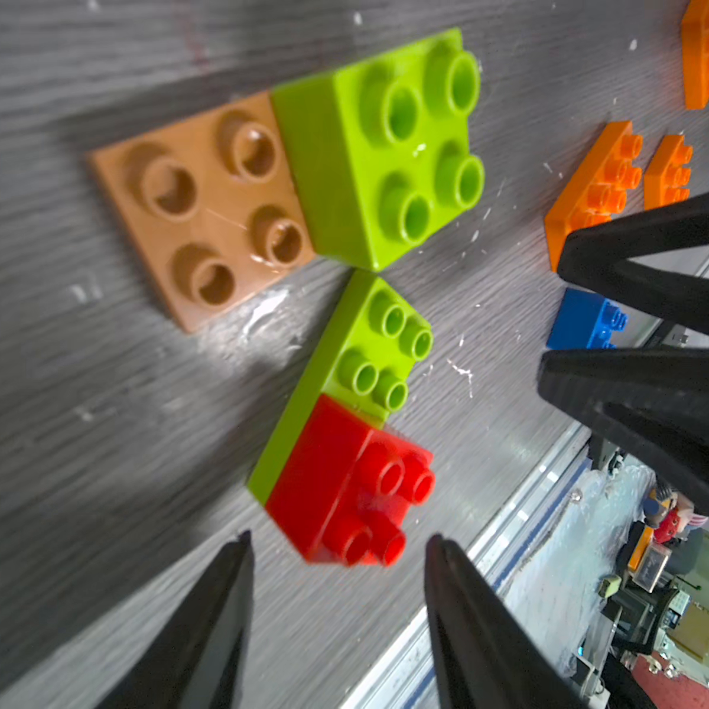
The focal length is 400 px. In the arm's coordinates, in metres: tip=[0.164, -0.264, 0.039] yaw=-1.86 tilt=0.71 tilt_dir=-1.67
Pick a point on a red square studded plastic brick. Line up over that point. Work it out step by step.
Red square studded plastic brick: at (344, 491)
Where the gripper would land: (273, 505)
Offset right in the picture ≈ 0.001 m
Offset up in the picture ≈ 0.022 m
Picture right, in the arm's axes = (cos(yaw), sin(yaw)) = (cos(-1.86), sin(-1.86)) = (-0.285, -0.958)
Picture up, in the arm's axes = (-sin(yaw), cos(yaw)) = (0.958, -0.285)
Move = offset right × picture right + offset up × picture up = 0.001 × (-0.285, -0.958) + 0.022 × (0.958, -0.285) = (0.021, -0.007) m
New position = tip + move = (0.164, -0.264) + (0.021, -0.007) = (0.185, -0.271) m
Distance to move = √(0.021² + (-0.007)²) = 0.022 m
Lined up to begin with (within 0.02 m)? 0.022 ≥ 0.02, so no
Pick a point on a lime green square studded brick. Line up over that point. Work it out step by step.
Lime green square studded brick: at (383, 146)
Where the gripper would land: (273, 505)
Offset right in the picture ≈ 0.007 m
Offset up in the picture ≈ 0.086 m
Picture right, in the arm's axes = (cos(yaw), sin(yaw)) = (cos(-1.86), sin(-1.86)) = (-0.285, -0.958)
Picture up, in the arm's axes = (-sin(yaw), cos(yaw)) = (0.958, -0.285)
Move = offset right × picture right + offset up × picture up = 0.007 × (-0.285, -0.958) + 0.086 × (0.958, -0.285) = (0.080, -0.031) m
New position = tip + move = (0.164, -0.264) + (0.080, -0.031) = (0.244, -0.295) m
Distance to move = √(0.080² + (-0.031)²) = 0.086 m
Lined up to begin with (within 0.02 m)? 0.086 ≥ 0.02, so no
